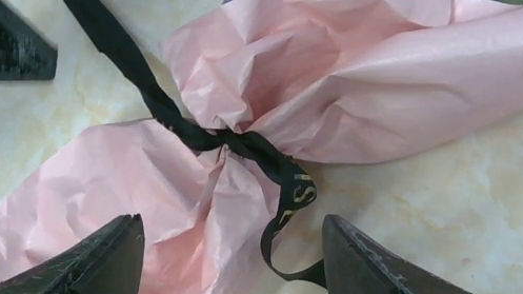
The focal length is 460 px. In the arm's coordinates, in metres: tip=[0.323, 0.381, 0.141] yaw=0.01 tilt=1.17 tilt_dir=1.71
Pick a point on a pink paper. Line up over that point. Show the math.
Pink paper: pixel (360, 62)
Spot straight below the gripper: (275, 246)
Error right in the image ~ 0.045 m
Error up in the image ~ 0.069 m
Image right, in the arm's axes = (cos(yaw), sin(yaw)) = (cos(0.01), sin(0.01)) = (1.000, 0.010)
Image up, in the arm's axes = (-sin(yaw), cos(yaw)) = (-0.010, 1.000)
Move = error right * image right + error up * image up = 0.045 * (1.000, 0.010) + 0.069 * (-0.010, 1.000) = (0.044, 0.069) m
Target = tip + move = (0.323, 0.381) + (0.044, 0.069) = (0.367, 0.450) m
Length of the move = sqrt(0.044**2 + 0.069**2) = 0.082 m
Lined up to begin with (within 0.02 m)? 0.082 >= 0.02, so no
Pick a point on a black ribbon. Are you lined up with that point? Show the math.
Black ribbon: pixel (108, 36)
Spot straight below the gripper: (275, 246)
Error right in the image ~ -0.134 m
Error up in the image ~ 0.162 m
Image right, in the arm's axes = (cos(yaw), sin(yaw)) = (cos(0.01), sin(0.01)) = (1.000, 0.010)
Image up, in the arm's axes = (-sin(yaw), cos(yaw)) = (-0.010, 1.000)
Move = error right * image right + error up * image up = -0.134 * (1.000, 0.010) + 0.162 * (-0.010, 1.000) = (-0.136, 0.161) m
Target = tip + move = (0.323, 0.381) + (-0.136, 0.161) = (0.187, 0.542) m
Length of the move = sqrt((-0.136)**2 + 0.161**2) = 0.211 m
Lined up (within 0.02 m)? 0.211 >= 0.02, so no
